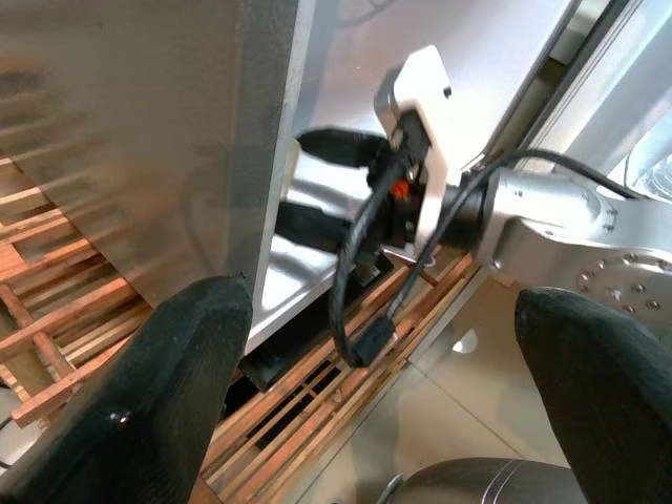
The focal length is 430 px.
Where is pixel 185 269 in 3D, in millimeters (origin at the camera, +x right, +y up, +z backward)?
(-79, -7, -220)

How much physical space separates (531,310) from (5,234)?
0.35 m

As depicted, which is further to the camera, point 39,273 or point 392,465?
point 392,465

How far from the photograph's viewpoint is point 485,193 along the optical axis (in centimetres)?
23.6

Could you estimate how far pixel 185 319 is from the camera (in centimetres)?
7.2

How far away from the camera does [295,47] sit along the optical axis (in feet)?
0.40

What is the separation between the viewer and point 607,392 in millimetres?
70

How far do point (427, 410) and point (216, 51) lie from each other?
975 millimetres

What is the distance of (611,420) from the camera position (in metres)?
0.07

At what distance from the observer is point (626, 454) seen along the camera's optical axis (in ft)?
0.21

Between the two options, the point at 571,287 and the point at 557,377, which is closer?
the point at 557,377

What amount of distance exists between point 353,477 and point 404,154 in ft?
2.72

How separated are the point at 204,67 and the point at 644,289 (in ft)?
0.71

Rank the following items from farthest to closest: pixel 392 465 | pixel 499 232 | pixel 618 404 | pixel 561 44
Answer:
pixel 392 465
pixel 561 44
pixel 499 232
pixel 618 404

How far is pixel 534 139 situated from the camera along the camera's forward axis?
45.4cm

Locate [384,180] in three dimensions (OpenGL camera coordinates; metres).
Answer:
(0.023, 0.037, -0.208)

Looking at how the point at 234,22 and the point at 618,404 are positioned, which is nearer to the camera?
the point at 618,404

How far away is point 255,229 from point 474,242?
0.13 metres

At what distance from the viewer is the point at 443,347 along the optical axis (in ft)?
3.55

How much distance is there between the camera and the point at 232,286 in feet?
0.31

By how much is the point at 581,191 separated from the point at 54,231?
0.35m

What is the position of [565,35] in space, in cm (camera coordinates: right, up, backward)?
(21.3, 20.6, -39.2)

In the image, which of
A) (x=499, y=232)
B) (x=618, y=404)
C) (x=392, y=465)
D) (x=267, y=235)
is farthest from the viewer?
(x=392, y=465)
